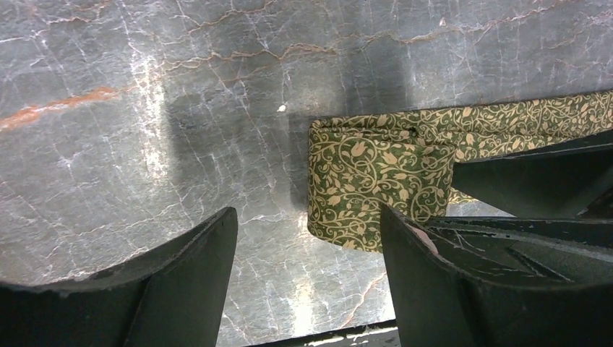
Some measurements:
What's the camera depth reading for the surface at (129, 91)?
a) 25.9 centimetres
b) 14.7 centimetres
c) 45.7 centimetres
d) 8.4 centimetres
b)
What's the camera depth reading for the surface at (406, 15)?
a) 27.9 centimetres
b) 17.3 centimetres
b)
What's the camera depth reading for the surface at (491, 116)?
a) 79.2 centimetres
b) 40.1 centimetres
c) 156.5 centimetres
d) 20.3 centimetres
d)
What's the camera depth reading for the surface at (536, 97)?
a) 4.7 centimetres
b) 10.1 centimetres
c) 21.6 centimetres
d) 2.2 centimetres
c)
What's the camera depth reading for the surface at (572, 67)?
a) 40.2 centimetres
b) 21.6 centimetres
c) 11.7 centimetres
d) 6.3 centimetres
b)
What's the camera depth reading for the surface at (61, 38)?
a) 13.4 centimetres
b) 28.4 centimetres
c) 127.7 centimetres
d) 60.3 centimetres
a)
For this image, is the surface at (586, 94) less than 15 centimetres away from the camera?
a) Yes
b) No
b)
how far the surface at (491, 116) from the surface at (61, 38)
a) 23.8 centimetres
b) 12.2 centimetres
a)
